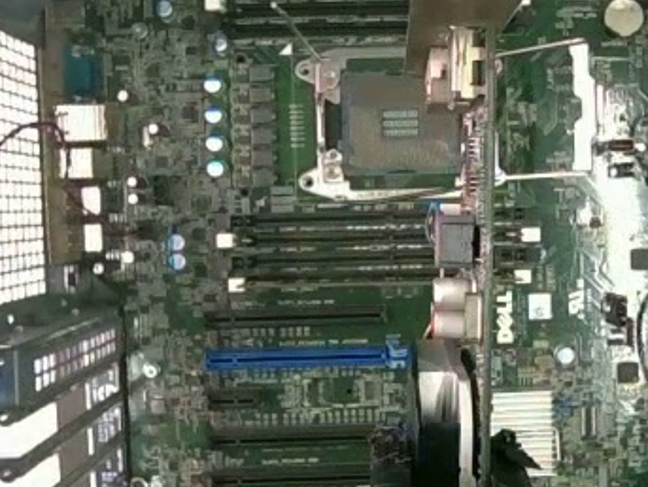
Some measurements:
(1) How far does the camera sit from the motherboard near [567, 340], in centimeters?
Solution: 36.7
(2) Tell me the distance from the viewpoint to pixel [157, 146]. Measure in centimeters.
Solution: 38.2
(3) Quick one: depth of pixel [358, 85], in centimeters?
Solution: 37.0
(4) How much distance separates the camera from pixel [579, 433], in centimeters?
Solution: 36.9
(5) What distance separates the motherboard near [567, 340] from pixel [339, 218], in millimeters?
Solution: 131
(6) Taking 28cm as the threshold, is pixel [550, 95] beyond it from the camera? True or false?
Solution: True
